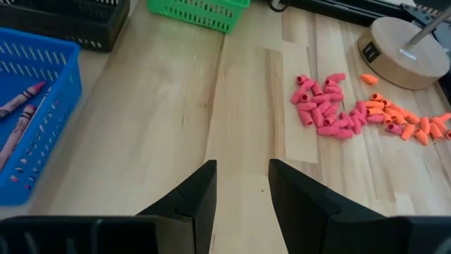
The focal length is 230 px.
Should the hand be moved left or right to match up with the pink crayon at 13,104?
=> left
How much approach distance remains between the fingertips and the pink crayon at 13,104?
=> around 12.0 cm
